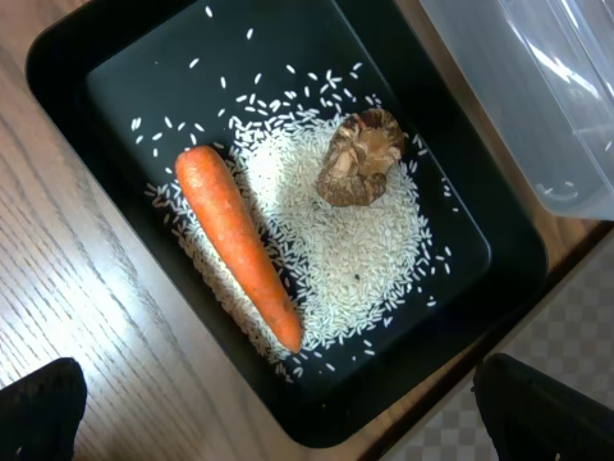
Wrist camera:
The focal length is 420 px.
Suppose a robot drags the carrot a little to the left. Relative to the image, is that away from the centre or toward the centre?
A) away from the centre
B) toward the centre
A
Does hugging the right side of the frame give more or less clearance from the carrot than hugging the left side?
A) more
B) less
A
